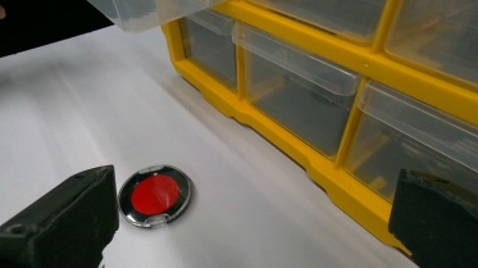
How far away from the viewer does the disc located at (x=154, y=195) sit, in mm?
It's roughly 235 mm from the lens.

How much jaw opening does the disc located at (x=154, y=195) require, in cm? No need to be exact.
6 cm wide.

